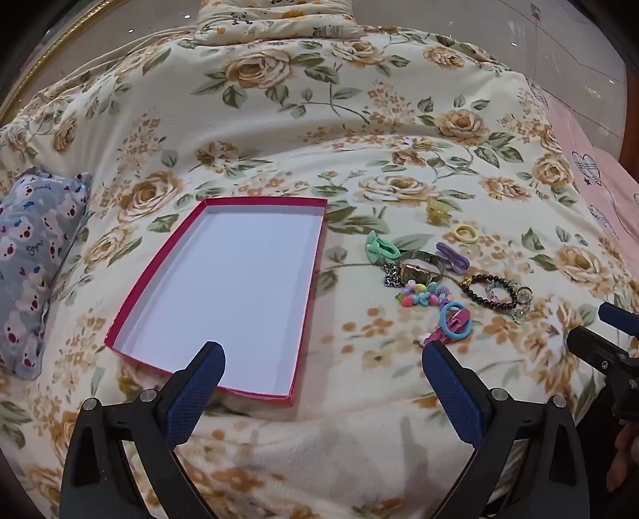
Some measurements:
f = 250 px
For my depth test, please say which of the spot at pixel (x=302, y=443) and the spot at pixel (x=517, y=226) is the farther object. The spot at pixel (x=517, y=226)
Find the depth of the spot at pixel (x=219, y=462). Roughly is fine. Roughly 13 centimeters
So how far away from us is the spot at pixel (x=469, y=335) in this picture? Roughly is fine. Roughly 20 centimeters
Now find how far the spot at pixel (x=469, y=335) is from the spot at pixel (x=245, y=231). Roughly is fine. Roughly 32 centimeters
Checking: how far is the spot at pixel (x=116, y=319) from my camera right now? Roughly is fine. Roughly 20 centimeters
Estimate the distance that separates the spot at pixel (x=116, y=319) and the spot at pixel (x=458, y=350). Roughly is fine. Roughly 35 centimeters
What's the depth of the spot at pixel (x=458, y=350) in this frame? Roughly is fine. Roughly 19 centimeters
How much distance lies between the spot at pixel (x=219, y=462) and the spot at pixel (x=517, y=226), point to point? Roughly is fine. Roughly 50 centimeters
